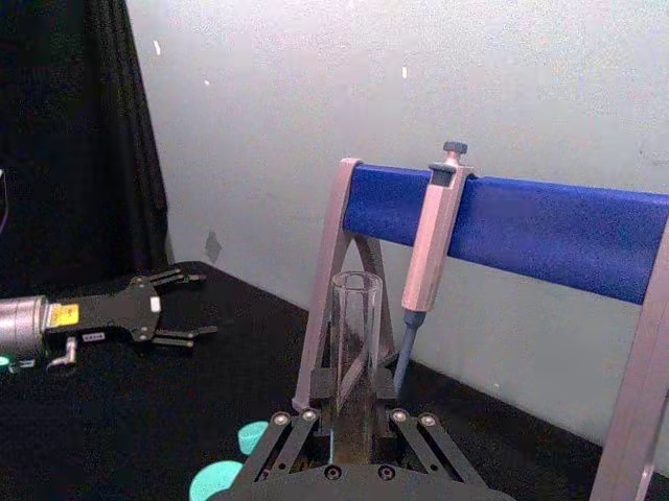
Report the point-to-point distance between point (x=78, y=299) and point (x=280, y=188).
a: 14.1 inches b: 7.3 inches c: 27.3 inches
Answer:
a
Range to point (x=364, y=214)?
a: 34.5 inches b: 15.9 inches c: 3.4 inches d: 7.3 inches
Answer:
b
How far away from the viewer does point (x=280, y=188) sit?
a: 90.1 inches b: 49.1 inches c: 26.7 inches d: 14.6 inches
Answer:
c
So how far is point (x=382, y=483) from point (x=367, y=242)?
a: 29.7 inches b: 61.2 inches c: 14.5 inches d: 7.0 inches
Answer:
c
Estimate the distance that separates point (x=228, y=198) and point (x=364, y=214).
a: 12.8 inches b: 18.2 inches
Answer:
b
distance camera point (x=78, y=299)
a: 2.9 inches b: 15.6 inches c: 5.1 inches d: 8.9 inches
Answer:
b
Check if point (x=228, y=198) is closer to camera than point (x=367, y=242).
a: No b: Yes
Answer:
a
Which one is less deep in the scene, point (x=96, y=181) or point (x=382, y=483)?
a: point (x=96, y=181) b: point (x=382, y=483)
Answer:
b
